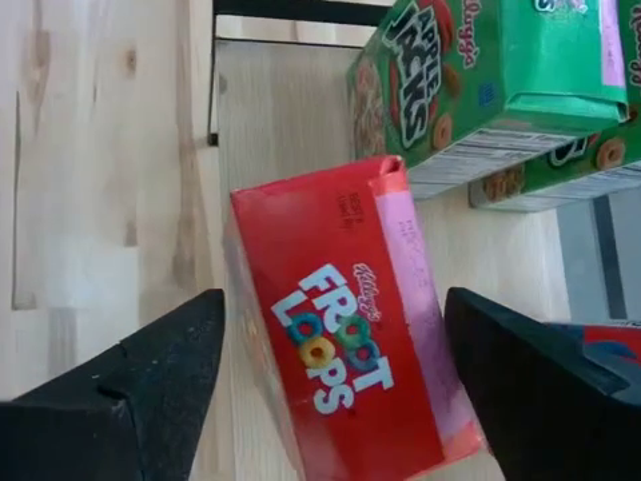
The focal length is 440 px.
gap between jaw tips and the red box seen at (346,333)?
1.8 centimeters
